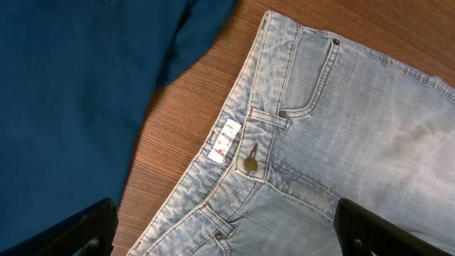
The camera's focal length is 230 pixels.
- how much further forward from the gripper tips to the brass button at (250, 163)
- about 15.8 cm
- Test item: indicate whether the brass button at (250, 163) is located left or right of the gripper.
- right
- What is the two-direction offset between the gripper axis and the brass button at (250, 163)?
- right 2.7 cm; down 8.6 cm
